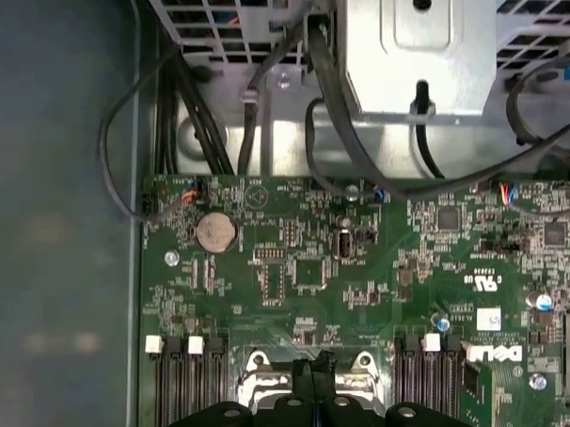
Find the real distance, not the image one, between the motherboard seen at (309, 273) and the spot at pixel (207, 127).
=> About 0.098 m apart.
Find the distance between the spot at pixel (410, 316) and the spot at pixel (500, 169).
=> About 0.088 m, straight-line.
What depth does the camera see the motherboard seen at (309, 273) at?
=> Estimated at 0.196 m.
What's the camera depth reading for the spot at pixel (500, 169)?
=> It's 0.186 m away.
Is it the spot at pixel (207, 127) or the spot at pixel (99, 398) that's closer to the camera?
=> Going with the spot at pixel (99, 398).
